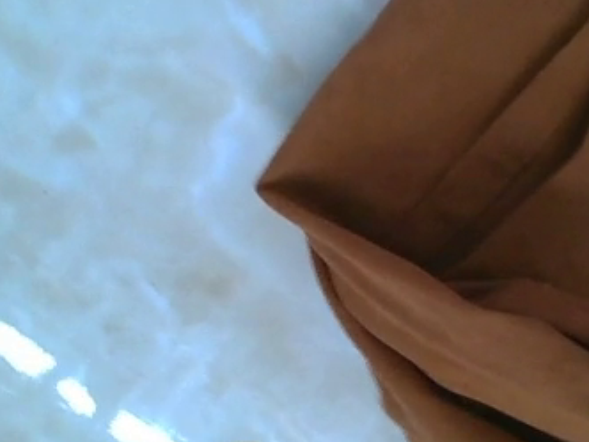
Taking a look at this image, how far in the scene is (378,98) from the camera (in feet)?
0.785

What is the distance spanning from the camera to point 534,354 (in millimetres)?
198

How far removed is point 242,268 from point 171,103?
64mm

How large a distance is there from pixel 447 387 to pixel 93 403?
13.4 cm

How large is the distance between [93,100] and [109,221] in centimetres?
4.3

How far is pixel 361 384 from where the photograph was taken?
267 mm

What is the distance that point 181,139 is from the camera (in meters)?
0.258

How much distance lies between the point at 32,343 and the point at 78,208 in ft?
0.173

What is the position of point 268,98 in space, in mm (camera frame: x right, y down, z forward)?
(-9, -44, 255)

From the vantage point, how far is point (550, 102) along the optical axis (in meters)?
0.245

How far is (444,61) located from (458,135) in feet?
0.088

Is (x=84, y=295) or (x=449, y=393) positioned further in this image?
(x=84, y=295)

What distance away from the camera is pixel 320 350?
266 mm

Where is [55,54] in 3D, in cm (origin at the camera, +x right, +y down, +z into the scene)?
(-8.2, -5.8, 25.5)

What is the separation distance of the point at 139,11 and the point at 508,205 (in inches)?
5.82

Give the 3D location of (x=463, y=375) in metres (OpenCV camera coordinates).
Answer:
(0.052, 0.047, 0.208)

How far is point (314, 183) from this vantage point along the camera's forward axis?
0.800 ft

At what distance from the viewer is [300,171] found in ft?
0.800

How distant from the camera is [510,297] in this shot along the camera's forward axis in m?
0.234

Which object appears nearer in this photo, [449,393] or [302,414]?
[449,393]
